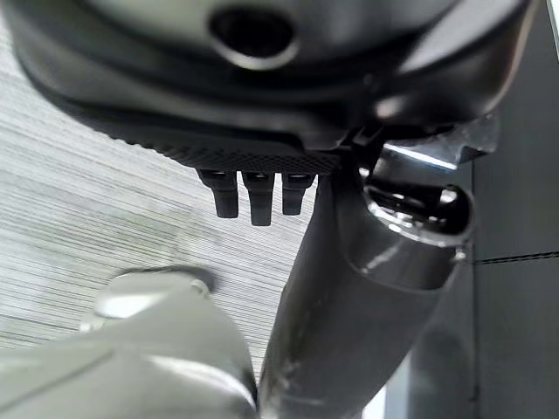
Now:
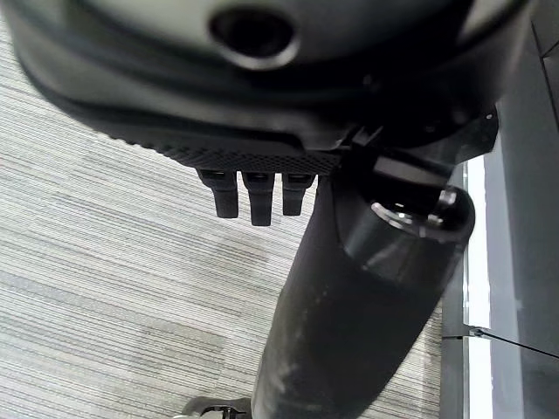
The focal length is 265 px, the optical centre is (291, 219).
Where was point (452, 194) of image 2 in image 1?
on the gripper
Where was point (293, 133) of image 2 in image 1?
on the gripper
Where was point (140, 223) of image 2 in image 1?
hidden
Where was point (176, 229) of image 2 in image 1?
hidden
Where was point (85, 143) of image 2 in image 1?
hidden
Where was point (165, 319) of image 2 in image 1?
[113, 201]
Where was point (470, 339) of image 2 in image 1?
hidden
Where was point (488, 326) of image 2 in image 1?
hidden
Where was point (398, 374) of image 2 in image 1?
hidden
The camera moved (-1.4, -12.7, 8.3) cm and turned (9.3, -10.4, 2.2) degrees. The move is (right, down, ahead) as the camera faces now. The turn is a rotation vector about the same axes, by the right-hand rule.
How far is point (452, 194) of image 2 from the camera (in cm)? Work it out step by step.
Same point in image 1: it moves with the camera, so can't triangulate
Depth by eye ≈ 6.7 cm
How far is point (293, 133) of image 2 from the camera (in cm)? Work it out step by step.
Same point in image 1: it moves with the camera, so can't triangulate
Depth by eye ≈ 6.2 cm
